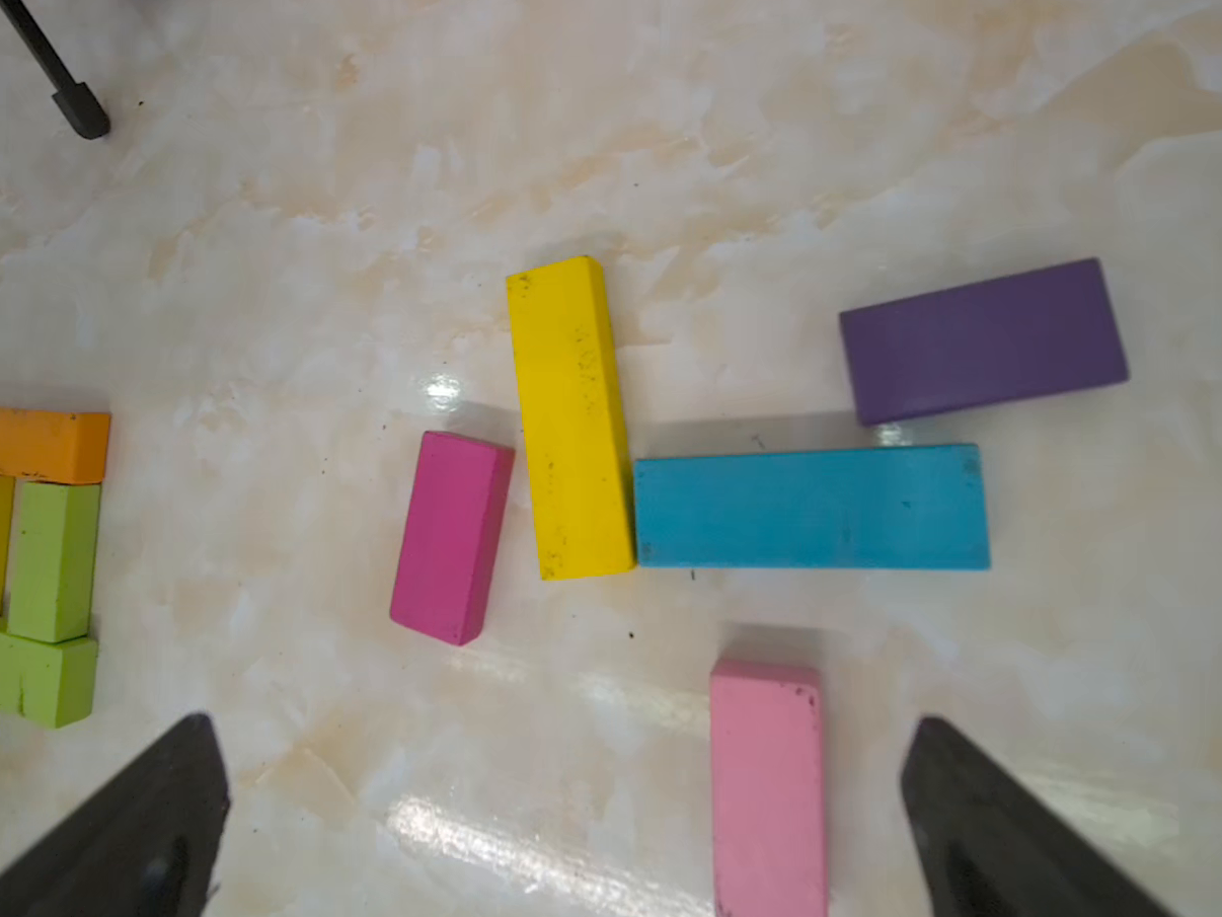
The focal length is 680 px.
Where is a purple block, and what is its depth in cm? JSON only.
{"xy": [1010, 338], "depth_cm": 17.1}
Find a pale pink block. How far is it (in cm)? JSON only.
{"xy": [767, 722], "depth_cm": 18.1}
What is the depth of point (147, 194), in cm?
30.4
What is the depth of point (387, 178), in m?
0.260
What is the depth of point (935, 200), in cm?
19.4
